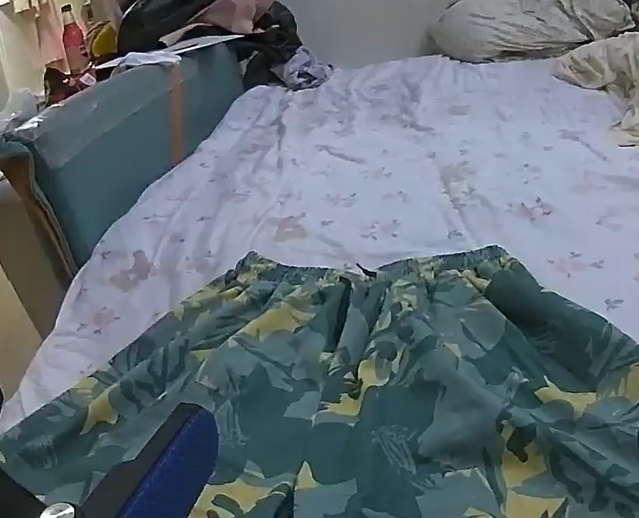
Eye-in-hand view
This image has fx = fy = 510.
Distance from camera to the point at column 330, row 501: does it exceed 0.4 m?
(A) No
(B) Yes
A

